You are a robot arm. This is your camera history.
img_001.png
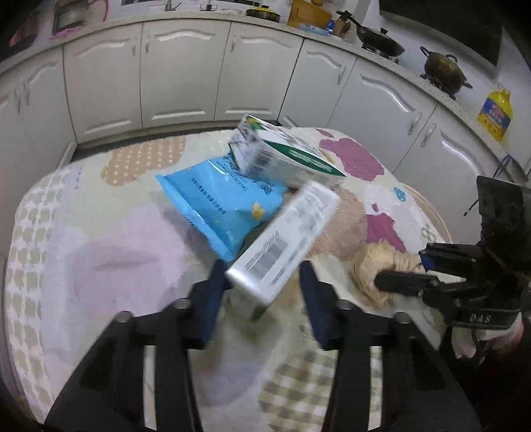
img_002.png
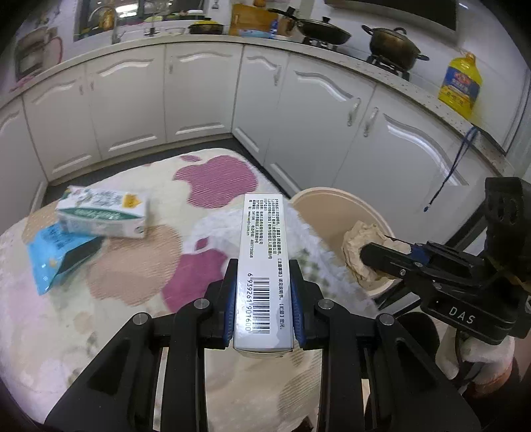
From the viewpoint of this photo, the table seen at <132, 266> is 7.6 in away.
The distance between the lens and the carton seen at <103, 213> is 6.8 in.
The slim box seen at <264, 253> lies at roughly 4.4 in from the camera.
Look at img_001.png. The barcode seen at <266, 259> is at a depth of 4.1 in.
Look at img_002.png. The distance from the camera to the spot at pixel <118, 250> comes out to 7.8 in.
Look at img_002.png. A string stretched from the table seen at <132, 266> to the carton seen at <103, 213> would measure 2.7 in.
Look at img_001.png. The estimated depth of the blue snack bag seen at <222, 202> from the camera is 5.4 in.
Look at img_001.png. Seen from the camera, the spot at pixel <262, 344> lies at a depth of 4.8 in.
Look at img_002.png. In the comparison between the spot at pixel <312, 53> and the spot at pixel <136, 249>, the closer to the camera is the spot at pixel <136, 249>.
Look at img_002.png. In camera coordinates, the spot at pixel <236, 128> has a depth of 51.2 in.
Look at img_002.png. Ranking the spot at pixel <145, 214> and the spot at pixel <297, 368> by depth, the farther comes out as the spot at pixel <145, 214>.
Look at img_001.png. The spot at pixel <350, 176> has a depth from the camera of 11.0 in.
